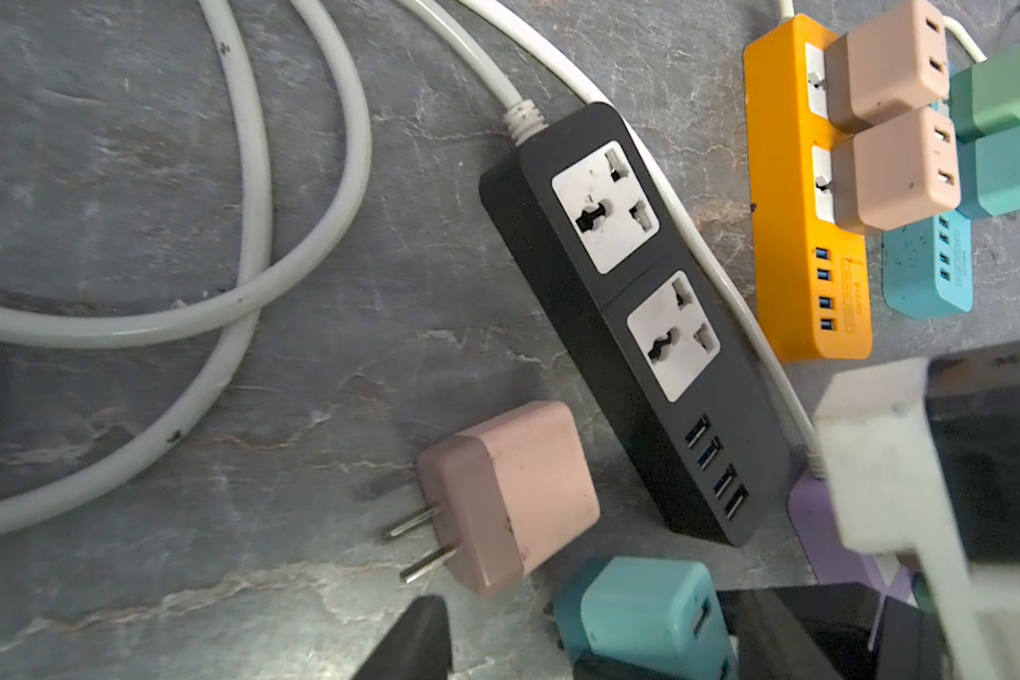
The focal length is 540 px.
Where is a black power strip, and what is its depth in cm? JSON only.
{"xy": [635, 310], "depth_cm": 18.7}
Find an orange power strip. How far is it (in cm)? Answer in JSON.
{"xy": [810, 259], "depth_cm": 24.8}
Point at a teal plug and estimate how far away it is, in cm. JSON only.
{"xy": [640, 613], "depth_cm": 15.1}
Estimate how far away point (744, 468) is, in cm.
20.8
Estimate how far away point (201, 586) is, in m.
0.14
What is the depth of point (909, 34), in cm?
23.6
